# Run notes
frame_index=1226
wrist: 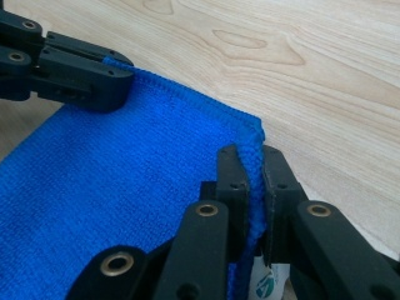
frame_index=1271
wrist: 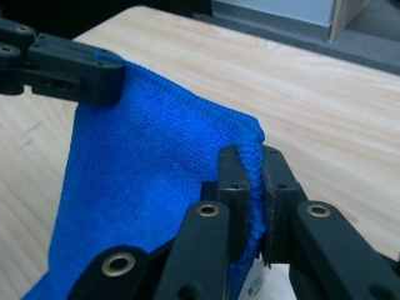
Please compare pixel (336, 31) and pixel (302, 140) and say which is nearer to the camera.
Pixel (302, 140).

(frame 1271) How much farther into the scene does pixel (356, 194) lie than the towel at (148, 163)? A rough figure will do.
~60 millimeters.

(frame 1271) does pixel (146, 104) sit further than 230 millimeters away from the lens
No.

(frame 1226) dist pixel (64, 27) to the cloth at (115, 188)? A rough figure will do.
~164 millimeters.

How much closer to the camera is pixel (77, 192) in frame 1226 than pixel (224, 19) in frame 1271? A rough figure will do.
1503 millimeters.

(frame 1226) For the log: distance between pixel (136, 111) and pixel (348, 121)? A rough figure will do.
~97 millimeters.

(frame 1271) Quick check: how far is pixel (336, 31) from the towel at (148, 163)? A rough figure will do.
~1459 millimeters.

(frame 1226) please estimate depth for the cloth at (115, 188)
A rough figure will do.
~106 millimeters.

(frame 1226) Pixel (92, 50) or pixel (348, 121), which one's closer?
Pixel (348, 121).

